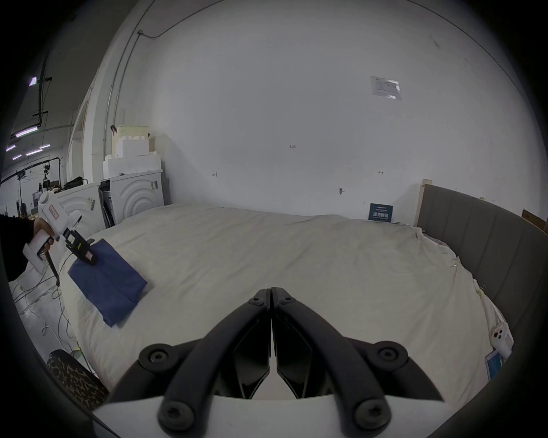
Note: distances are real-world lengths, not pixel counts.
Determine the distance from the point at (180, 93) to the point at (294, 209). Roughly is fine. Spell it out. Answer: One thousand five hundred ninety-seven millimetres.
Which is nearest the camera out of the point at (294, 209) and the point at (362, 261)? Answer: The point at (362, 261).
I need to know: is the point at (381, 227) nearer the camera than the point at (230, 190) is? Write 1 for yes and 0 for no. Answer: 1
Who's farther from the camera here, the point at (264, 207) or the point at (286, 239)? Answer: The point at (264, 207).
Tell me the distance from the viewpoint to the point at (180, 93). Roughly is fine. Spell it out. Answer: One thousand one hundred two millimetres.
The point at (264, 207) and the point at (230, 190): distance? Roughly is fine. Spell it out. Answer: Three hundred sixteen millimetres.
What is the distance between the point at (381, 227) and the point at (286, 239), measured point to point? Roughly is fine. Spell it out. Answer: Five hundred seventy-seven millimetres.
